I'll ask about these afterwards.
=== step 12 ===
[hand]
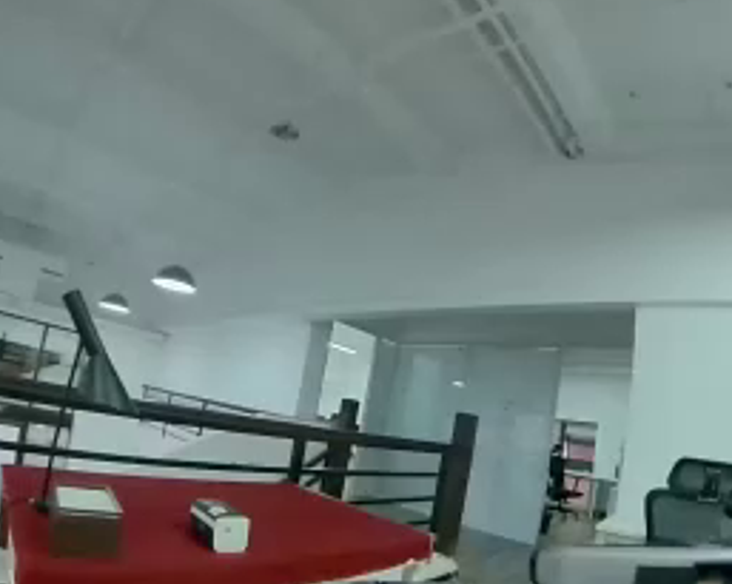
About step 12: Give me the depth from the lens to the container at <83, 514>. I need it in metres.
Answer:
0.67 meters
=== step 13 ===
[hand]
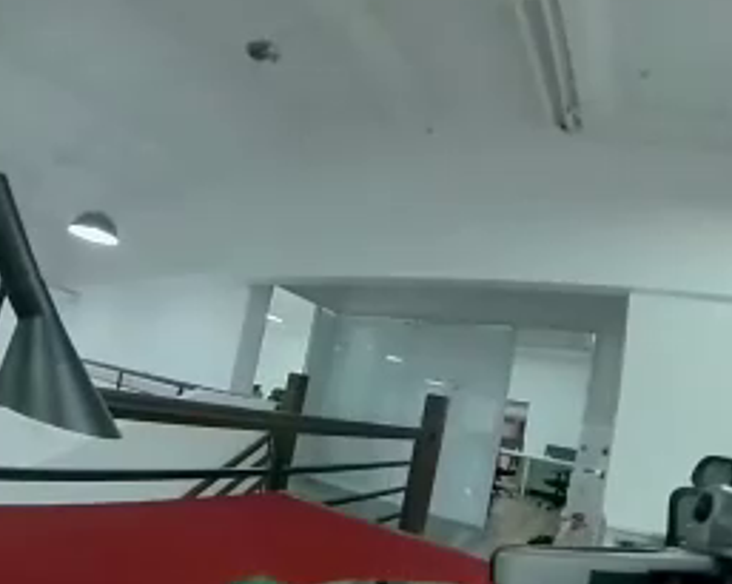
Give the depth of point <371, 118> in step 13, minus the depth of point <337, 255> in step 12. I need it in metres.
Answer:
-0.82 meters
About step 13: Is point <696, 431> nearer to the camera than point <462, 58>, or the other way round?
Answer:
point <696, 431>
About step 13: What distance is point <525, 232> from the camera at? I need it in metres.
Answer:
3.10 meters
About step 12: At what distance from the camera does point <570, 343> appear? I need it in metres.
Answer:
4.52 meters
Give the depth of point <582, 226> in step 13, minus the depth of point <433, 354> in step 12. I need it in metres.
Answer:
-2.54 meters
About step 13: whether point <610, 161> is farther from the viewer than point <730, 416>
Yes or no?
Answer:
yes
